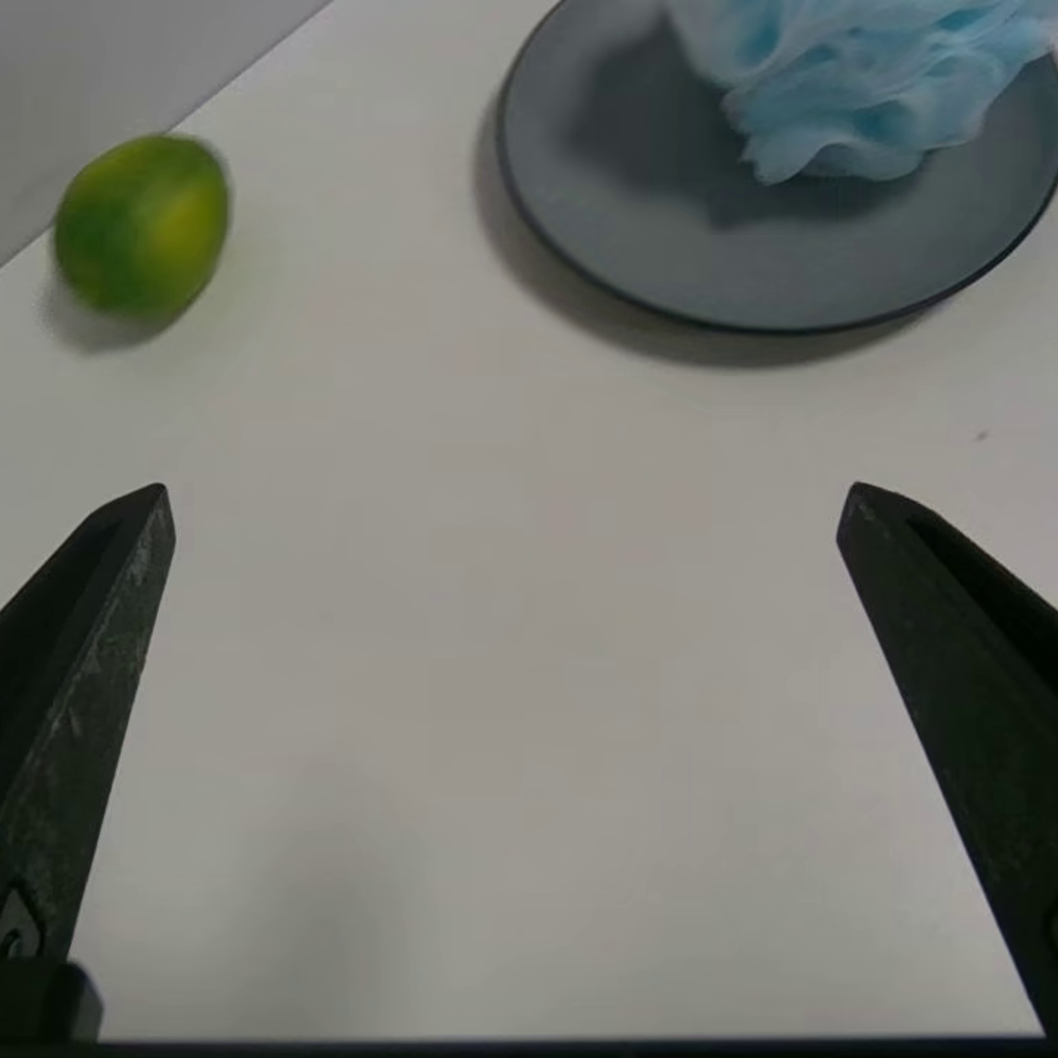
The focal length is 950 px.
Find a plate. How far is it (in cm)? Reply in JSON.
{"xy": [664, 221], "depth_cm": 40.0}
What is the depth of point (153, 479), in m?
0.40
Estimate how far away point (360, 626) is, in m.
0.35
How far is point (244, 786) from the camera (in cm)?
33.7
